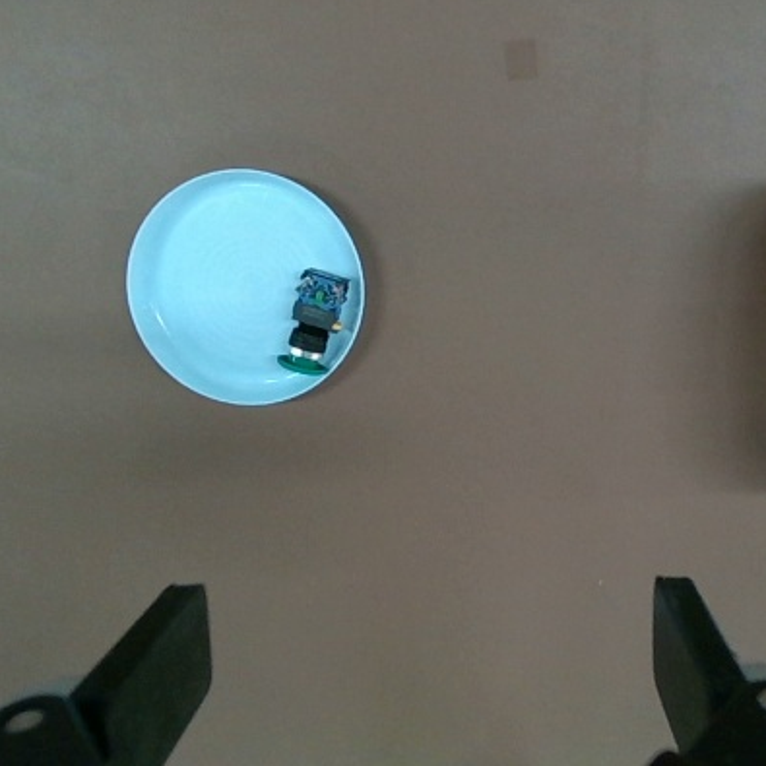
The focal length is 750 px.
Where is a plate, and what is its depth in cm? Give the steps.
Position in the image: (216, 272)
Edge pixels: (127, 287), (365, 287)
Span in the image = 365 - 127 = 238 px
Physical span ≈ 18.5 cm
Distance = focal length × physical span / span in the image = 750 × 18.5 / 238 = 58.3 cm
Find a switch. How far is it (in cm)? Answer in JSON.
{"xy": [319, 320], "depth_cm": 57.2}
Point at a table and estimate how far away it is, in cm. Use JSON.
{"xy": [427, 613], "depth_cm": 64.0}
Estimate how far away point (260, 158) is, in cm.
58.4
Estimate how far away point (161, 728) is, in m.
0.128
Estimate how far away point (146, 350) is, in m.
0.607
